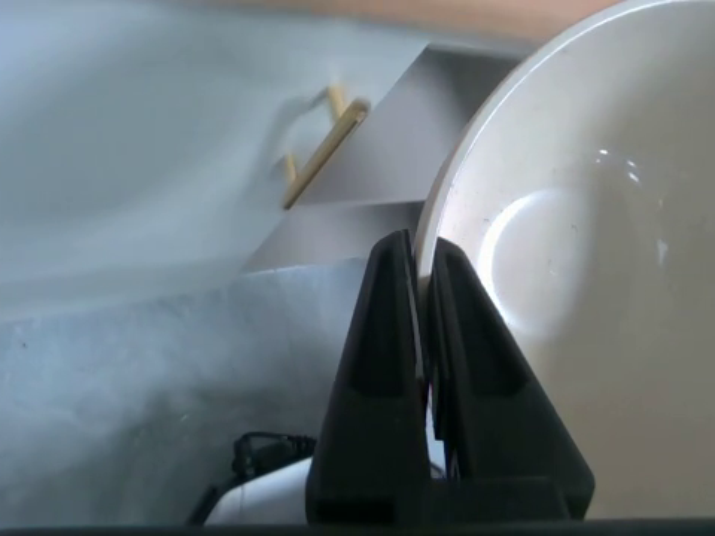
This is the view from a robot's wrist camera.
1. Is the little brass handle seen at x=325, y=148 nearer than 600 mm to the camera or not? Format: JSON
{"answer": true}
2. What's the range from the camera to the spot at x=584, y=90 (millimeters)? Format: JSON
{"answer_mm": 131}
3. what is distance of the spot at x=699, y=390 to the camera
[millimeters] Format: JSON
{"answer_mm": 149}
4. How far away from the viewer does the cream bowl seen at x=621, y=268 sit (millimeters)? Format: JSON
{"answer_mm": 161}
